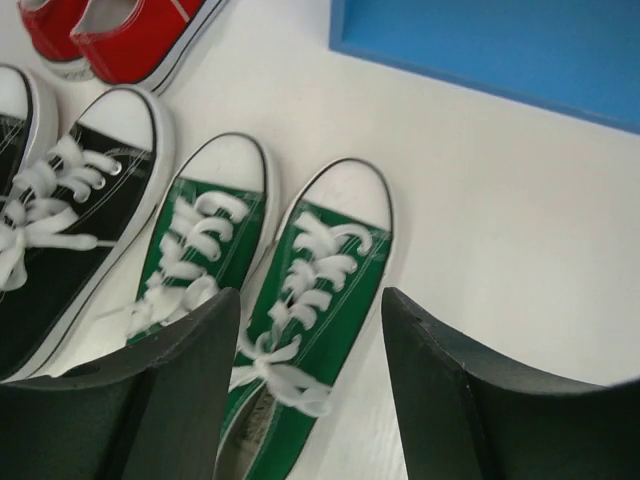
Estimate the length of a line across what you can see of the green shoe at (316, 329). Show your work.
True size ≈ 7.3 cm
Edge pixels: (255, 307), (352, 343)
Size in pixels = √((352 - 255)² + (343 - 307)²) = 103 px
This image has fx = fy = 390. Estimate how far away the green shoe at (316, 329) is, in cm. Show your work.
Depth = focal length · true size / size in pixels = 390 · 7.3 / 103 = 27.6 cm
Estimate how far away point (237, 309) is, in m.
0.142
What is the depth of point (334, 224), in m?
0.287
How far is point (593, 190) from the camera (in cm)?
34.6
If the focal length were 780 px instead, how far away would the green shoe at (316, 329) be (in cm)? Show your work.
Depth = focal length · true size / size in pixels = 780 · 7.3 / 103 = 55.3 cm
